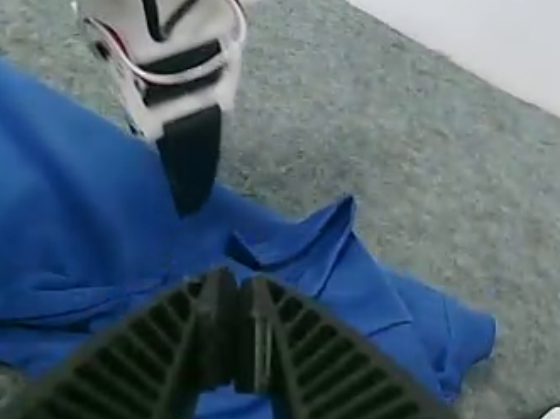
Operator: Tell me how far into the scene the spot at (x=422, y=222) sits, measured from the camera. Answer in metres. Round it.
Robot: Approximately 0.46 m.
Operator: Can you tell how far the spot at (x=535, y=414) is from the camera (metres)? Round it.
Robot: Approximately 0.37 m.
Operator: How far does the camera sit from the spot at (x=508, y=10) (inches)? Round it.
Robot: Approximately 22 in.
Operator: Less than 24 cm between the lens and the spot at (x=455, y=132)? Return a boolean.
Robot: False
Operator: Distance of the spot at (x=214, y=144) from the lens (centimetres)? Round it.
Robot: Approximately 31 cm.
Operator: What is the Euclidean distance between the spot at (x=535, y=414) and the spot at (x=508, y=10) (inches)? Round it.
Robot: Approximately 13 in.
